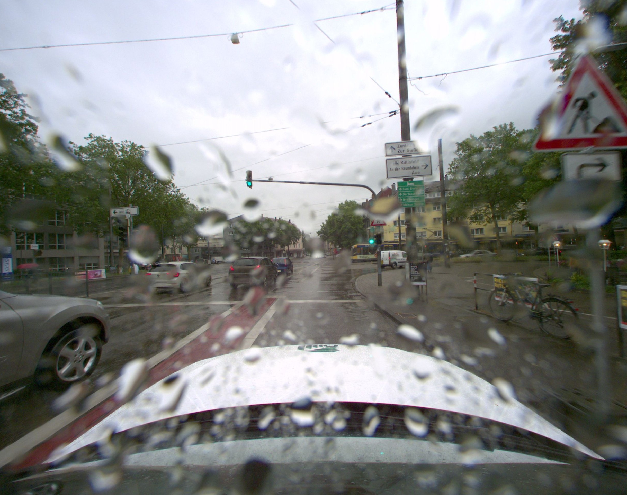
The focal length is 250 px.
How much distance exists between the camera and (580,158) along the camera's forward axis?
1923 mm

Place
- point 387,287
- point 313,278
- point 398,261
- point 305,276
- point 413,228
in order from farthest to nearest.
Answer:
point 398,261 > point 305,276 > point 313,278 > point 387,287 > point 413,228

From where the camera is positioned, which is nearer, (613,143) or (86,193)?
(613,143)

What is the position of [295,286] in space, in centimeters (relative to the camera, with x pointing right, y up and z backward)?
(-87, -194, -1249)

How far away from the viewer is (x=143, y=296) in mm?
10670

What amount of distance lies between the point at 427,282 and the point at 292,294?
7.81 metres

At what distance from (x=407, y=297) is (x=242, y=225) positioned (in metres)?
73.7

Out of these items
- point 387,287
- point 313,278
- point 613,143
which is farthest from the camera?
point 313,278

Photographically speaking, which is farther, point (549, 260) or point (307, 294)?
point (549, 260)

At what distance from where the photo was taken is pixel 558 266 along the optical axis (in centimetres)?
1404

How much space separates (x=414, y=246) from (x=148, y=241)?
435 inches

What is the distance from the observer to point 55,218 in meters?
42.5

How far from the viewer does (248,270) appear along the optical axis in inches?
463

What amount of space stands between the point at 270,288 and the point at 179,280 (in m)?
4.15

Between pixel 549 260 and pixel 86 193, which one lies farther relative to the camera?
pixel 86 193

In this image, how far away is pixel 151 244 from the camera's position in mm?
11059

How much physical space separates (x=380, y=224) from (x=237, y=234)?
69.5 m

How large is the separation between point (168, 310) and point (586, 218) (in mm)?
24178

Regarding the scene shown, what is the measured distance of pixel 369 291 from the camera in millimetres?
10682

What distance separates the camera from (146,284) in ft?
35.8

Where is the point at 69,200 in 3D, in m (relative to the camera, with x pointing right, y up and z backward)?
(-33.17, 6.25, -34.19)

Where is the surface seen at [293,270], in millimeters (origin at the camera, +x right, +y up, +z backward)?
(-1893, -2176, -23351)

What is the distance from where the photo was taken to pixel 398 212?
388 inches
